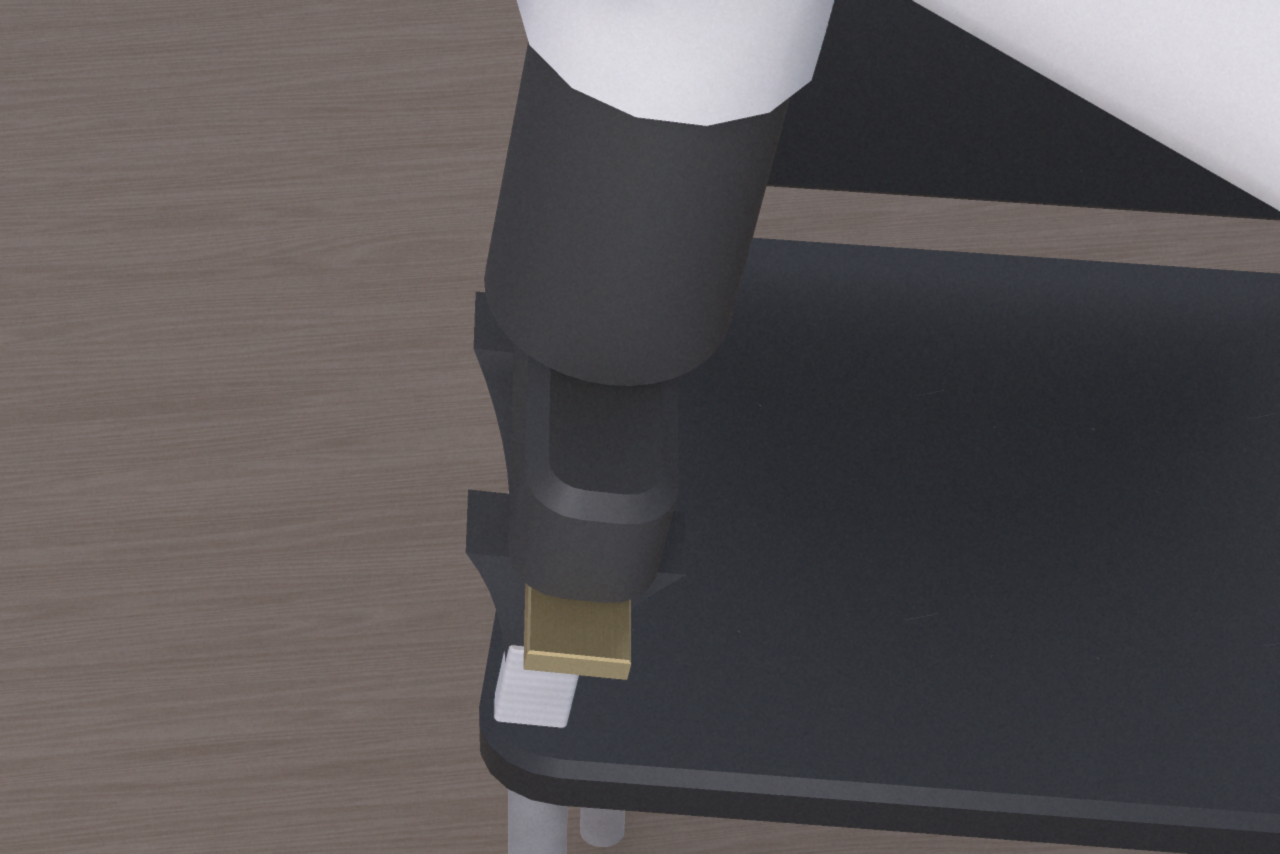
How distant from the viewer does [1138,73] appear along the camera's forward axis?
1.587ft

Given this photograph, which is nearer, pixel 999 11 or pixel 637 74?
pixel 999 11

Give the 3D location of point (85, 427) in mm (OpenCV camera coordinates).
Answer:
(-394, 0, 2495)

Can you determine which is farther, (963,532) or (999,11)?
(963,532)

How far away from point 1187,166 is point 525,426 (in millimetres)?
1216

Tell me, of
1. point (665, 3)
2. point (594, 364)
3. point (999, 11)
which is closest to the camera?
point (999, 11)

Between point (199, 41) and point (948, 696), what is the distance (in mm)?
1403

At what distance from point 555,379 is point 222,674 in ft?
5.43

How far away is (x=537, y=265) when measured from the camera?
0.66 meters

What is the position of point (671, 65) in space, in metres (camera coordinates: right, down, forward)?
(0.005, -0.063, 0.609)

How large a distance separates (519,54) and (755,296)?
1034 millimetres

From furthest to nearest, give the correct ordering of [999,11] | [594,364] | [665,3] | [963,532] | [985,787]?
[963,532] > [985,787] > [594,364] > [665,3] > [999,11]

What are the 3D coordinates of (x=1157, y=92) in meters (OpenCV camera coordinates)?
(0.071, -0.046, 0.482)

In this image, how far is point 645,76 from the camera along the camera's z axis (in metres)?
0.61

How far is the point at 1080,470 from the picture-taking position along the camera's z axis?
1.77 metres

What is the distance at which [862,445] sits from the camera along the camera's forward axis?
1782 mm

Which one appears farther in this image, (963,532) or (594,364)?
(963,532)

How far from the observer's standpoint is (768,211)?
271.1 centimetres

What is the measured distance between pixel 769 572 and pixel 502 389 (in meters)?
0.97

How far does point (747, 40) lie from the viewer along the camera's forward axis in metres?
0.61

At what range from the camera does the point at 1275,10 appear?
1.500ft

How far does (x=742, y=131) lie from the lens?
0.63 m

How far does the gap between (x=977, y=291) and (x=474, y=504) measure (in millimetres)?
1202
